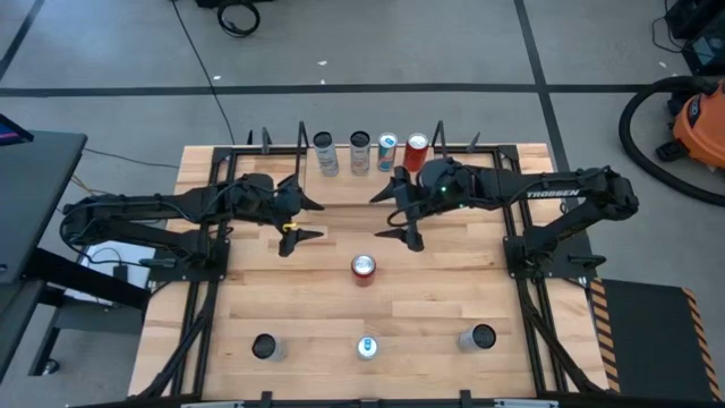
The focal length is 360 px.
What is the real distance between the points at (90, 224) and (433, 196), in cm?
65.7
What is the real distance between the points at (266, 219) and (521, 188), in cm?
51.7
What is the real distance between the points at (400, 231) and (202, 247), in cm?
51.6
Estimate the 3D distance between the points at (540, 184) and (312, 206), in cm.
49.5
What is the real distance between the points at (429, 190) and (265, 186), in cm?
32.6
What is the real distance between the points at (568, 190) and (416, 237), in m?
0.288
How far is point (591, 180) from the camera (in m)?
0.649
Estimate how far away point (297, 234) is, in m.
0.791
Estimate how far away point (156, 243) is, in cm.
82.5
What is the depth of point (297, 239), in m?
0.774
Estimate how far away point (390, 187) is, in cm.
77.4
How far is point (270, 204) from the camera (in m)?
0.780
